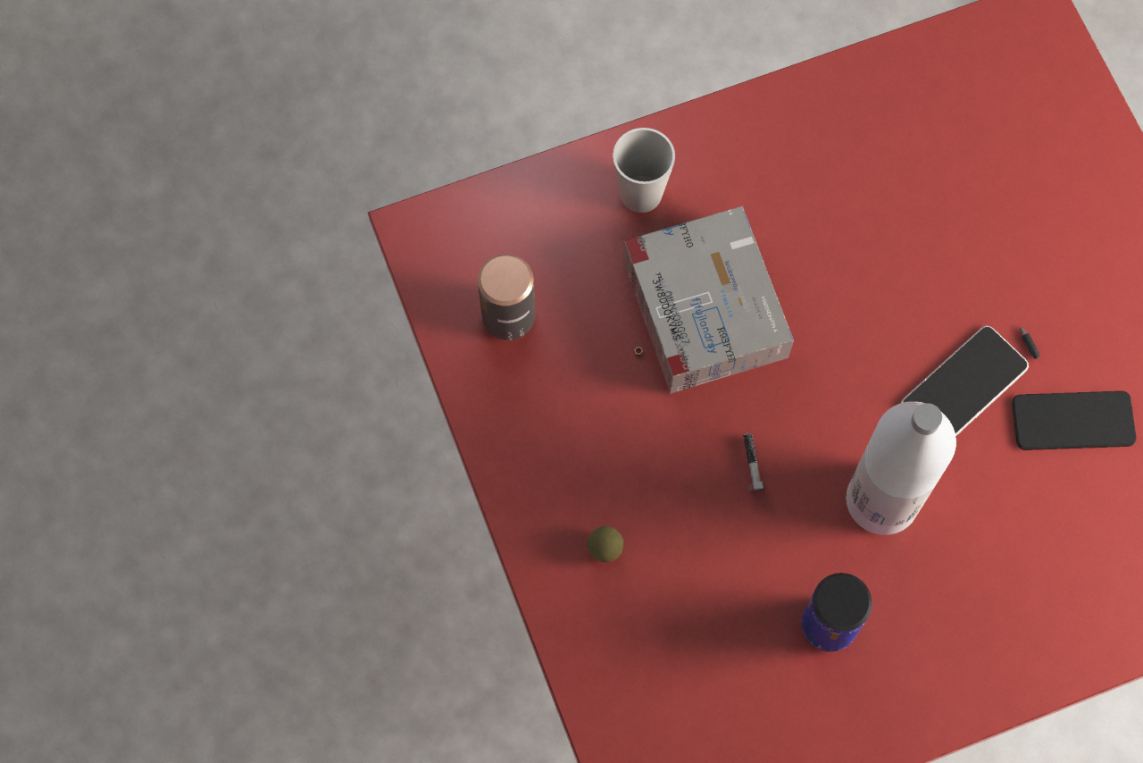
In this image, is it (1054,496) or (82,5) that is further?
(82,5)

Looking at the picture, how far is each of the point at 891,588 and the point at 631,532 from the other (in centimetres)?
31.3

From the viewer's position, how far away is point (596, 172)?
246.4 cm

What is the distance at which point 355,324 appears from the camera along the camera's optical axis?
3.35m

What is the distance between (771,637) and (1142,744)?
1.13 m

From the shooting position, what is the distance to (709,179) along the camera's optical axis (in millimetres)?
2461

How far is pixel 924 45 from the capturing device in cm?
252.5

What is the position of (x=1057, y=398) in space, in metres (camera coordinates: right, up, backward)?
(0.591, -0.021, -2.353)

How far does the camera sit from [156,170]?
11.329 ft

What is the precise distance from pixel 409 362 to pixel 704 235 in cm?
107.0

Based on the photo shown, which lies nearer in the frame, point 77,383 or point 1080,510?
point 1080,510

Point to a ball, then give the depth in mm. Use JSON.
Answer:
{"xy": [604, 544], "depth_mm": 2257}

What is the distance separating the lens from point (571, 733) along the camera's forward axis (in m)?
2.23

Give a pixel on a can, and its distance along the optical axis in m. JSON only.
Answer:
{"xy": [836, 612], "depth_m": 2.149}

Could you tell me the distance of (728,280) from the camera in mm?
2347

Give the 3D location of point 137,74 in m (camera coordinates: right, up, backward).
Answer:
(-0.788, 0.558, -3.517)

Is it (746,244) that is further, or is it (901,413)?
(746,244)

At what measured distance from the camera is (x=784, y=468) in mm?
2332

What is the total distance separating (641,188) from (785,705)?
641 mm
